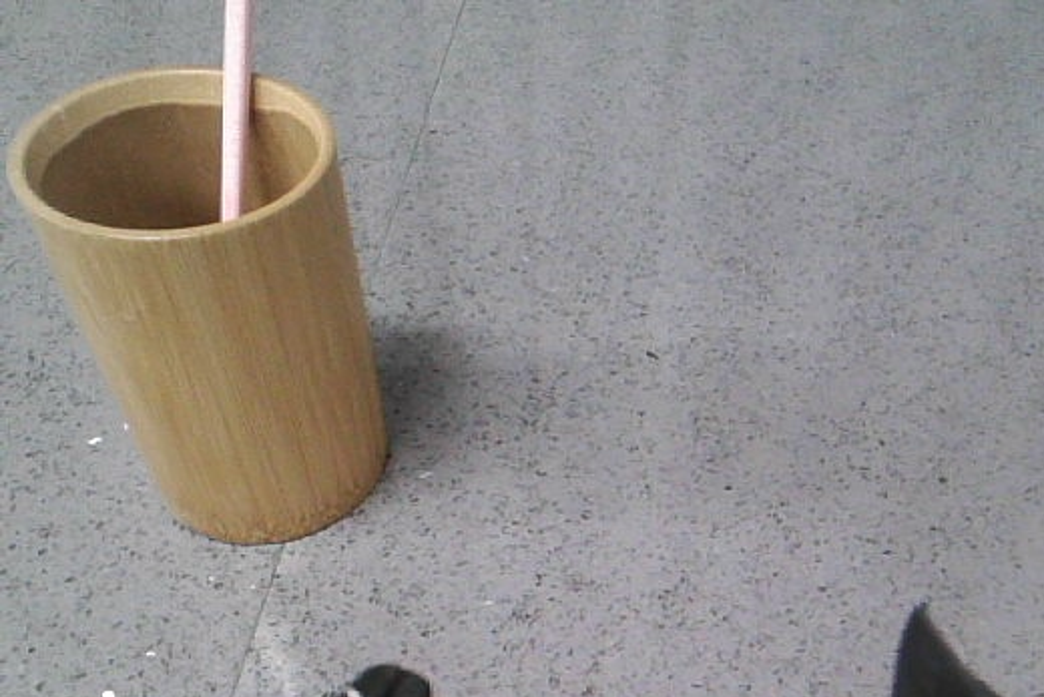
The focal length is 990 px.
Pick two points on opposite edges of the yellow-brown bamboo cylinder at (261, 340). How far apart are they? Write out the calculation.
Physical size ≈ 14.9 cm
Endpoints: (131, 75), (346, 513)
Apparent size = √((346 − 131)² + (513 − 75)²) = 488 px
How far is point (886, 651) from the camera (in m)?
0.331
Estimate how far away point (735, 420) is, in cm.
39.4
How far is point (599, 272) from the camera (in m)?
0.447
